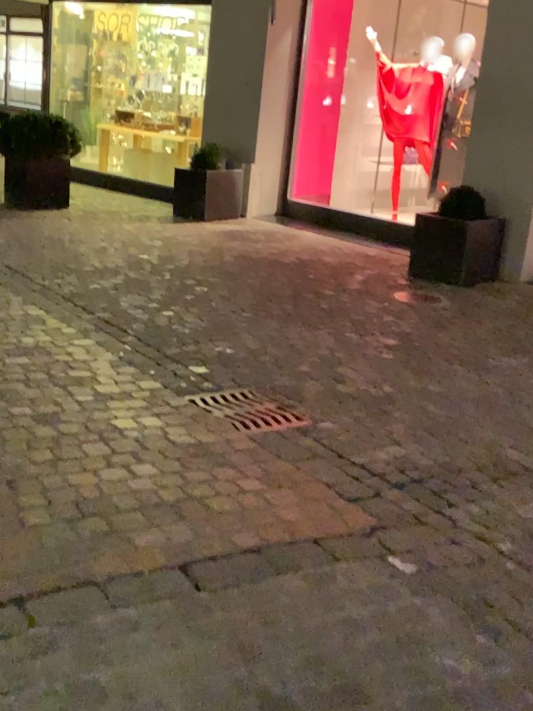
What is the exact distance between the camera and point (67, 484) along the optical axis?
10.1ft

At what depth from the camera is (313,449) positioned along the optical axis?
3.69 metres

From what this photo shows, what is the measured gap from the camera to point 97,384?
4159mm

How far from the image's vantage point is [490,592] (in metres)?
2.72

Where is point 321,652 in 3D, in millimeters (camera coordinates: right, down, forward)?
(135, 731, 2308)

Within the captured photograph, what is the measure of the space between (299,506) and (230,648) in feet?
3.02

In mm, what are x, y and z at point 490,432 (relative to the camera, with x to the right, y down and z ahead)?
(980, 335, 4074)

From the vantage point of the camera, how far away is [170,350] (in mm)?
4844

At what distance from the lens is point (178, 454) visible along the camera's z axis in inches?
137

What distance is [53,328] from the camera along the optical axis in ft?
16.2

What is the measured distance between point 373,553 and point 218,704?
927 mm

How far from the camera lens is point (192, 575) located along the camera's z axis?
261 centimetres

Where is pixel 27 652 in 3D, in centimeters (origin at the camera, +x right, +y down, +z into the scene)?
(-56, 70, 217)

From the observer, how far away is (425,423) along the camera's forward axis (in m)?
4.11
